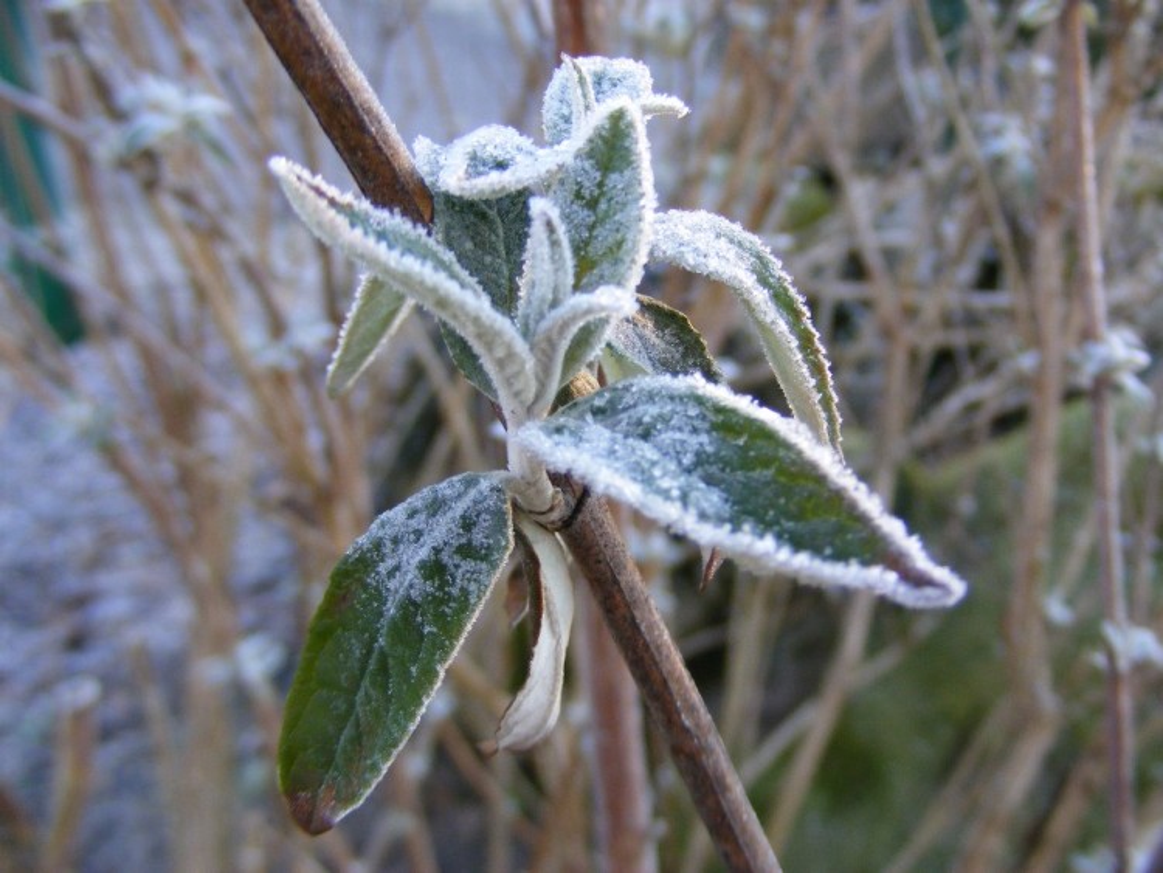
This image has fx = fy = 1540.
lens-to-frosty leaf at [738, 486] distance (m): 0.156
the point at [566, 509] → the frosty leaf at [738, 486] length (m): 0.030
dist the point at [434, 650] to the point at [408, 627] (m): 0.004
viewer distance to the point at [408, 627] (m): 0.175
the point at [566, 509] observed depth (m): 0.180
